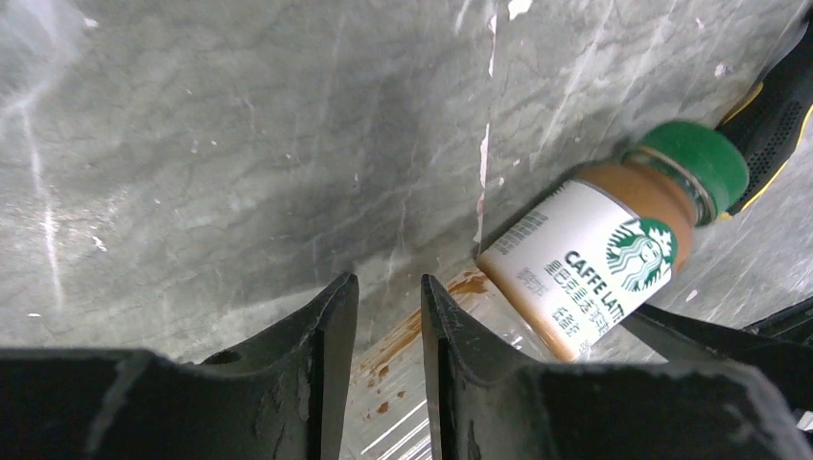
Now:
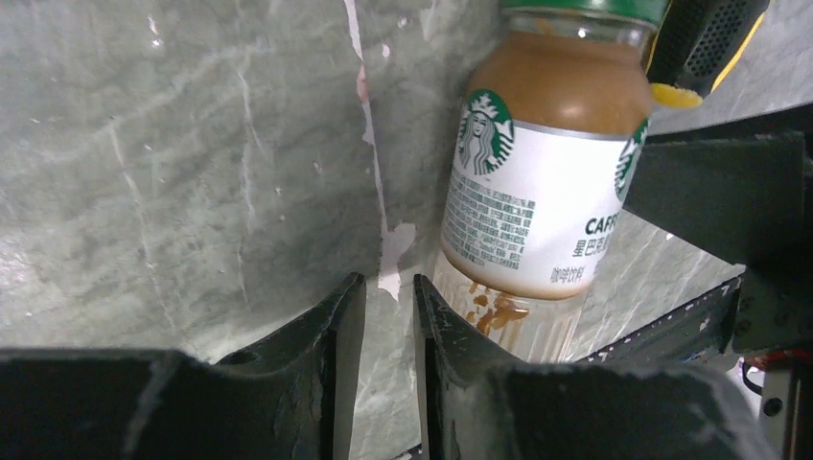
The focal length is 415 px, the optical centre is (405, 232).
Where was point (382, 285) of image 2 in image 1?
hidden
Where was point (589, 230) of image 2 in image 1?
moved
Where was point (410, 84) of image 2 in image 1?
[513, 202]
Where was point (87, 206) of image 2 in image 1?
[287, 289]
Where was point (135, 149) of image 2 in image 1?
[325, 252]
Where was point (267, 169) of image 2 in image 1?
[405, 262]
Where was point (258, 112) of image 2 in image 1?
[408, 226]
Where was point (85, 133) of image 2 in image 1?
[298, 244]
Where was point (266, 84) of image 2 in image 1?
[417, 208]
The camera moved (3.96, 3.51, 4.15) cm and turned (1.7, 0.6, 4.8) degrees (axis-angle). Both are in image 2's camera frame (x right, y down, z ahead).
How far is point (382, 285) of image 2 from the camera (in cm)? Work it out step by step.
In image 1: hidden, so can't triangulate
Depth by eye ≈ 15.9 cm
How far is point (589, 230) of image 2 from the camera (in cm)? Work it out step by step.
In image 1: it moved, so can't triangulate
Depth by eye ≈ 11.3 cm
